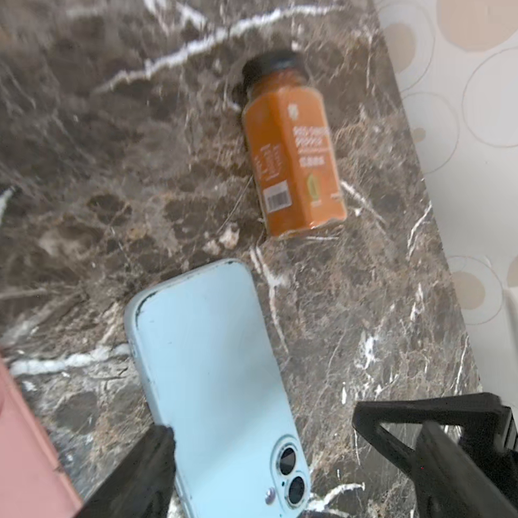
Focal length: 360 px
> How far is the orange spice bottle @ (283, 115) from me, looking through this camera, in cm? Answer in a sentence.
The depth of the orange spice bottle @ (283, 115) is 21.3 centimetres.
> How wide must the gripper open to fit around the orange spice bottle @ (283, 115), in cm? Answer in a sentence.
From the image, the width of the orange spice bottle @ (283, 115) is estimated at 5.2 centimetres.
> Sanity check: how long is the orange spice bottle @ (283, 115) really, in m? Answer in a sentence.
The length of the orange spice bottle @ (283, 115) is about 0.104 metres.
